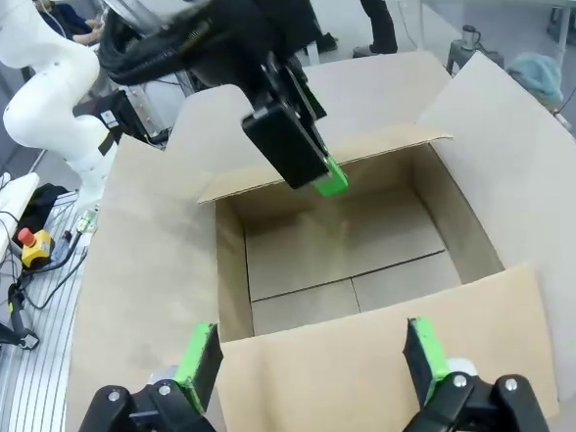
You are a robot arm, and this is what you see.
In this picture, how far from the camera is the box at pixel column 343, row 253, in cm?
42.8 cm or so.
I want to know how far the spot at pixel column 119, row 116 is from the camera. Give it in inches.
That's 72.4 in.
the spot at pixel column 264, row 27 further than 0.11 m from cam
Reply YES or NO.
YES
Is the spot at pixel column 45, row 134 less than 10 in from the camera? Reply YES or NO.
NO
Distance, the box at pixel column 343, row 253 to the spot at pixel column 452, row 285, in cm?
About 13.7 cm.
